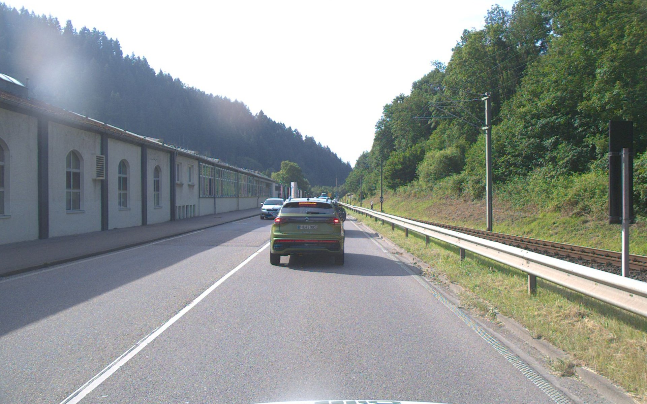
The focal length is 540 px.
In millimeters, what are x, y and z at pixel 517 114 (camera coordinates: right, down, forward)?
(14745, -6252, 42442)

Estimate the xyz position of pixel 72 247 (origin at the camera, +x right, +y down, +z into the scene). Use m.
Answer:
(-7.33, 1.33, 15.57)

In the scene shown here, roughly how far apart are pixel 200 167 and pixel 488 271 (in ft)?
125

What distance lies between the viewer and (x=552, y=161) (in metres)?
41.3

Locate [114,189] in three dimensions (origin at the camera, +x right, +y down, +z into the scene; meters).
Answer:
(-9.35, -0.40, 23.75)

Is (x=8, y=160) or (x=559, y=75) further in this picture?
(x=559, y=75)

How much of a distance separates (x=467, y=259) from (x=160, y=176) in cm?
2225

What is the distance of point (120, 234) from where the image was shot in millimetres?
21388

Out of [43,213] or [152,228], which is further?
[152,228]

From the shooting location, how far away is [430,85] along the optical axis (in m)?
30.6

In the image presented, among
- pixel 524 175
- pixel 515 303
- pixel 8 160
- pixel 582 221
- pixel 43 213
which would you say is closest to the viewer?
pixel 515 303

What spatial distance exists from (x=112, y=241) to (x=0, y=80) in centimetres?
1254

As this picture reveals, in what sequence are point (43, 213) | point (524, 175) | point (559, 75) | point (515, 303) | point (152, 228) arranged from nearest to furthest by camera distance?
point (515, 303) < point (43, 213) < point (152, 228) < point (559, 75) < point (524, 175)

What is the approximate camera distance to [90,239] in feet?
62.0

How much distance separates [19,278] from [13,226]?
277 inches

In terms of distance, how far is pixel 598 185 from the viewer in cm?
3178

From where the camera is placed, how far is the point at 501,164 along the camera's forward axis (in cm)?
4616

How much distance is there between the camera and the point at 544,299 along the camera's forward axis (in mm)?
7234

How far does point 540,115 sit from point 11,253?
123ft

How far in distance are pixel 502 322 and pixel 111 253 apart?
37.4ft

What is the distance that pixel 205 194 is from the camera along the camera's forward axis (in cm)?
4124

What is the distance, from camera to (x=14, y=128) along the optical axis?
16.1 m

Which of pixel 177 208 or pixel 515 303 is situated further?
pixel 177 208
